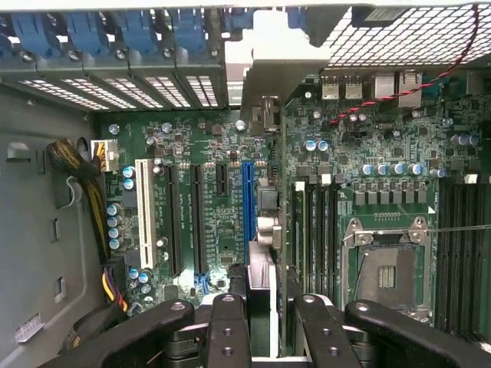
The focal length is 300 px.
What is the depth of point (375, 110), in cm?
24.3
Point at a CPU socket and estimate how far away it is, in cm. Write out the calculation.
Location: (387, 275)
Endpoints: (341, 266), (430, 266)
Size in pixels = 430 - 341 = 89 px
Actual size ~ 7.8 cm
Depth = focal length * actual size / size in pixels = 300 * 7.8 / 89 = 26.3 cm
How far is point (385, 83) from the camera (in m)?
0.21
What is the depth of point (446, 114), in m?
0.25
